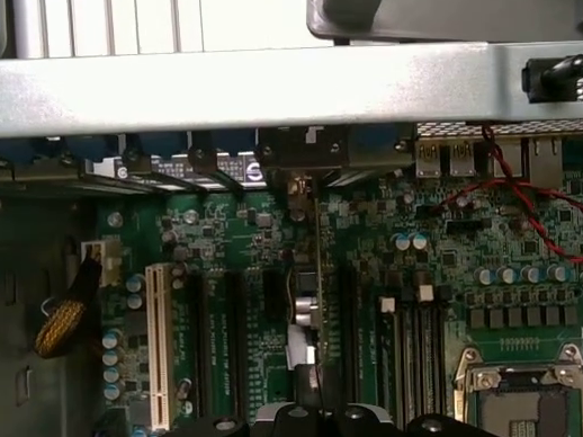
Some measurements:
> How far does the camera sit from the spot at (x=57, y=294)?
0.212 m.
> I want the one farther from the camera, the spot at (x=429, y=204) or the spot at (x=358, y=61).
The spot at (x=429, y=204).
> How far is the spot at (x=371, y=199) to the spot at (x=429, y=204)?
0.032 m.
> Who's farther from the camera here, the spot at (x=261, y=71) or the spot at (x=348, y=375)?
The spot at (x=348, y=375).
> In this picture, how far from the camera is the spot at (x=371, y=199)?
0.246 m.
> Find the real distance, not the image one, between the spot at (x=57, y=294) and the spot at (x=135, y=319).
0.043 m.
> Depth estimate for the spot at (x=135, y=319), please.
0.239 m.
